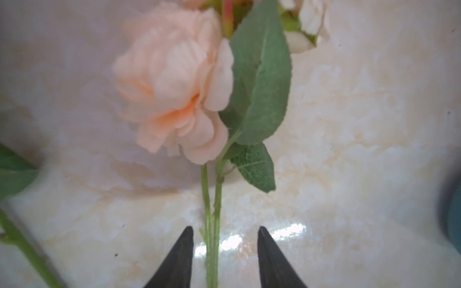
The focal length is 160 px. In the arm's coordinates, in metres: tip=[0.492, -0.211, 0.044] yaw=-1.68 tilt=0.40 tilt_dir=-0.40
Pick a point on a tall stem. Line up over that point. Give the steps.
Tall stem: pixel (205, 193)
Spot straight below the gripper: (218, 210)
Offset right in the image ≈ -0.009 m
Offset up in the image ≈ 0.013 m
Image right, in the arm's axes = (cos(yaw), sin(yaw)) = (cos(-1.68), sin(-1.68)) = (-0.109, -0.994)
Image up, in the arm's axes = (-sin(yaw), cos(yaw)) = (0.994, -0.109)
Move = offset right × image right + offset up × image up = -0.009 × (-0.109, -0.994) + 0.013 × (0.994, -0.109) = (0.014, 0.008) m
Goal = tip + move = (0.492, -0.211) + (0.014, 0.008) = (0.506, -0.203) m
Distance to move = √(0.014² + 0.008²) = 0.016 m
Lined up already (within 0.02 m)? 0.016 < 0.02, so yes
